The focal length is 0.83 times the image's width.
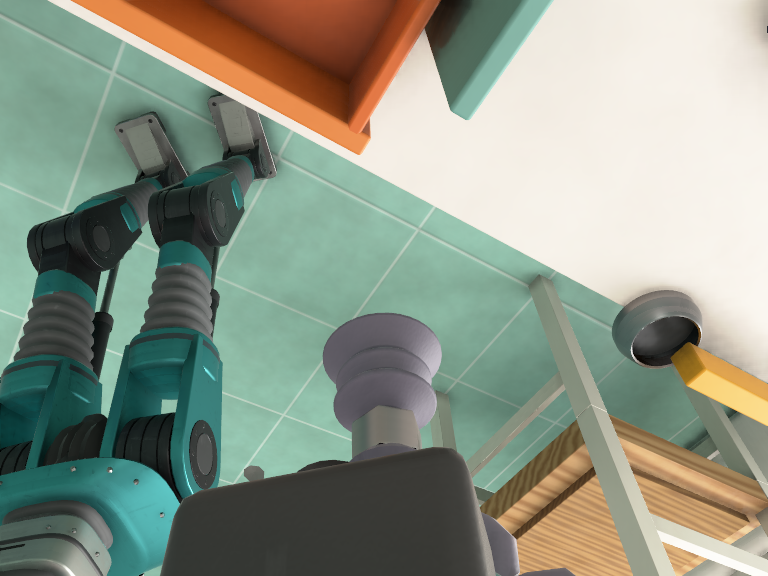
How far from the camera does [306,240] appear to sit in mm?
1511

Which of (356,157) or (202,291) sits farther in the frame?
(202,291)

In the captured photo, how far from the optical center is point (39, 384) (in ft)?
2.617

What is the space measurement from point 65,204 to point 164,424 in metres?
0.908

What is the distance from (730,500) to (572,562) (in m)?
0.354

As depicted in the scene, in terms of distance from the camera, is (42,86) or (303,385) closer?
(42,86)

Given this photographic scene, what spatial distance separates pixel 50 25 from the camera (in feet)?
3.979

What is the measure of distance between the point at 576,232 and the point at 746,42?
0.154 m

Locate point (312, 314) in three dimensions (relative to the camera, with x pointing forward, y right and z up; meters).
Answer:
(1.643, -0.183, -0.068)

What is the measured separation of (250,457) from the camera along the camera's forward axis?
1.963m

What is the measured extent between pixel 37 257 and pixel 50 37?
526 millimetres

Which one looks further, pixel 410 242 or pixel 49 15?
pixel 410 242

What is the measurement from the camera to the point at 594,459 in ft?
3.829

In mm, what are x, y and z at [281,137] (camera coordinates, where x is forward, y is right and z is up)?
(1359, -217, 318)

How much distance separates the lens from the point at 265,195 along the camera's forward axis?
1.438 meters

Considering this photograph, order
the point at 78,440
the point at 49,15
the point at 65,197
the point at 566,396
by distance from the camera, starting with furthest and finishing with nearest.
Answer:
the point at 566,396
the point at 65,197
the point at 49,15
the point at 78,440

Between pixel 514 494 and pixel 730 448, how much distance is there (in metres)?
0.552

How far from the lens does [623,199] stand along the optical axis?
1.465 feet

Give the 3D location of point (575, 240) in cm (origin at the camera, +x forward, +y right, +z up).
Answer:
(46.5, 13.9, 3.4)

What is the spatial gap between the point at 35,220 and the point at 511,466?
4.936ft

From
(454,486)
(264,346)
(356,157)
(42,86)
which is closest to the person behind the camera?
(454,486)

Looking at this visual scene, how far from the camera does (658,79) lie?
397 mm

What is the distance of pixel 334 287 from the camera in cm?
159.5
